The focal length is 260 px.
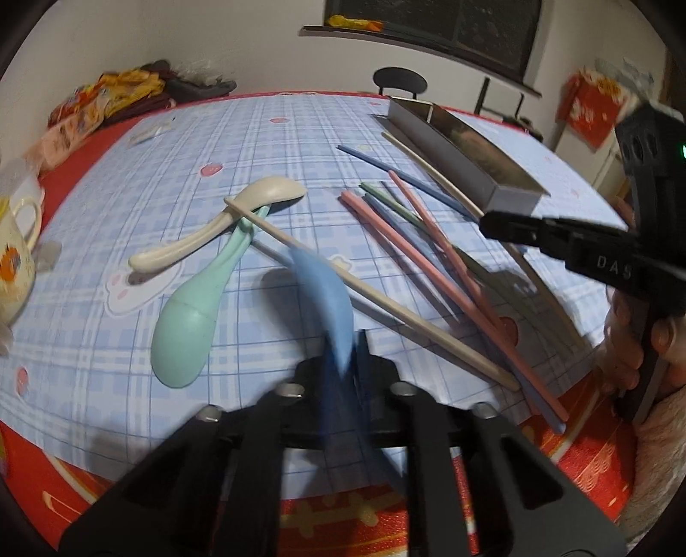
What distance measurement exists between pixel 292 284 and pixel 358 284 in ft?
0.129

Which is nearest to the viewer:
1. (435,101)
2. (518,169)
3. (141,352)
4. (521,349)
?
(141,352)

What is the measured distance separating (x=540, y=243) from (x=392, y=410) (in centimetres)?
12.7

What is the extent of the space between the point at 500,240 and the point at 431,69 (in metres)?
1.420

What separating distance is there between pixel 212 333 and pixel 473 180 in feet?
0.818

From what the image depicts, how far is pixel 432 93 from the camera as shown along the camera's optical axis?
1125 millimetres

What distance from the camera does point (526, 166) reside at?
36.5 centimetres

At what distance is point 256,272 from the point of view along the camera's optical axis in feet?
0.514

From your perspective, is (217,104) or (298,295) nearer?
(298,295)

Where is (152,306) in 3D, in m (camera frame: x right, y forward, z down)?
(-0.117, 0.131, 0.018)

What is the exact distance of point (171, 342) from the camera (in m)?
0.106

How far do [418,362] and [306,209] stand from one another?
13.7 centimetres

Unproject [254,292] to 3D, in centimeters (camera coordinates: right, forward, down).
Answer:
(-5.1, 14.7, 0.8)

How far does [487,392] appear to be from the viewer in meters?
0.121

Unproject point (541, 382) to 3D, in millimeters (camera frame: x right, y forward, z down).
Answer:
(116, 113, 62)

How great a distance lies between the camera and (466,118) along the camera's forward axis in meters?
0.498

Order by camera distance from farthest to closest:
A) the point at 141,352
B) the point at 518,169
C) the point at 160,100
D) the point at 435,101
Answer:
the point at 435,101, the point at 160,100, the point at 518,169, the point at 141,352

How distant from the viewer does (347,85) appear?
103.9 cm

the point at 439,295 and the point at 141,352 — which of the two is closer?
the point at 141,352

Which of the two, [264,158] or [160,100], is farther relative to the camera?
[160,100]

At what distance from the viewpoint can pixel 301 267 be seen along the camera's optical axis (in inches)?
4.83

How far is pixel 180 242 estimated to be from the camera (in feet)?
0.507

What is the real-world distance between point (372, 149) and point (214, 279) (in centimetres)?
24.1
